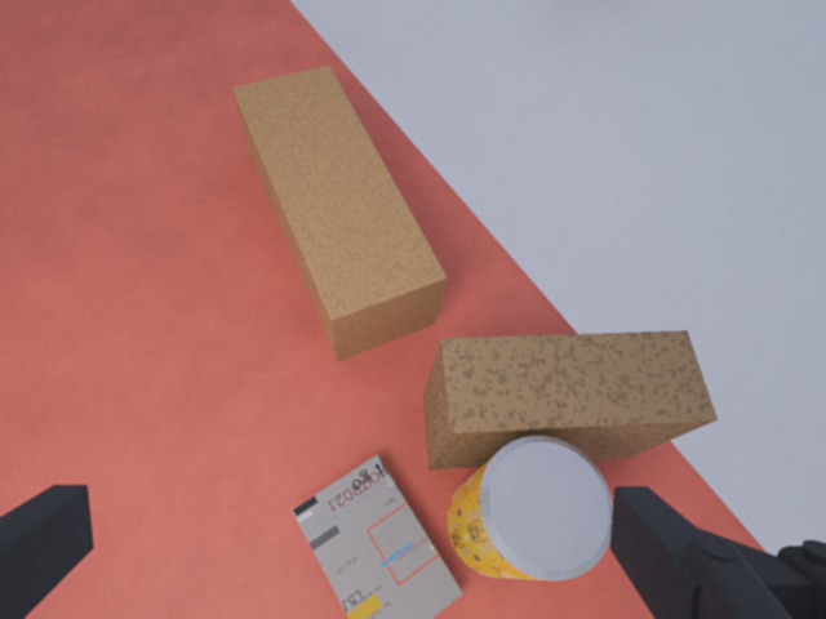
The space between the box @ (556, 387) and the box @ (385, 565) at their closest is 2.6 cm.
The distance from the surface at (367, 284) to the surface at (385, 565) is 18.1 cm.
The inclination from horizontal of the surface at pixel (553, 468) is 0°.
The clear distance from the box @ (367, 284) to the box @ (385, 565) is 7.9 cm.
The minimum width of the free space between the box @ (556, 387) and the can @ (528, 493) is 0.5 cm.
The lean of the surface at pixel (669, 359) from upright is 90°.
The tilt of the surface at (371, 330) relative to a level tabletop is 90°.
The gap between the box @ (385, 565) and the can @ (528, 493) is 1.1 cm.
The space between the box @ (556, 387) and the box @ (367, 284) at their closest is 5.1 cm.
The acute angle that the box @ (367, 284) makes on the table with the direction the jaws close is 65°.
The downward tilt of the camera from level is 63°.
